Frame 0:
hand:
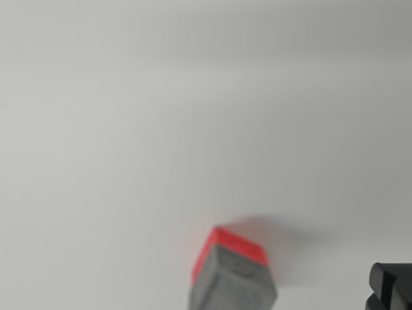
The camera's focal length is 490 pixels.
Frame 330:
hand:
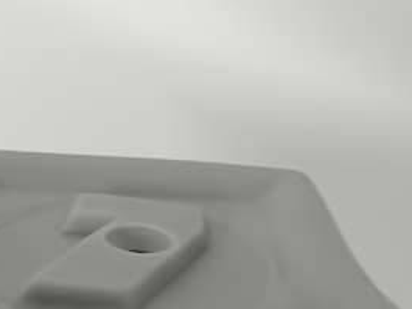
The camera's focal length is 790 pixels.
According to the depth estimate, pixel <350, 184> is 20.9cm from the camera.
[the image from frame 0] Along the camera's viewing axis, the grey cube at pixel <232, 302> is 39.4cm out.
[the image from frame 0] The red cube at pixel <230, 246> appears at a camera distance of 45.3cm.
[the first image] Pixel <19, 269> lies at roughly 49.8cm from the camera.
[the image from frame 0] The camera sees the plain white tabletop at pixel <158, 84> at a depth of 46.3cm.
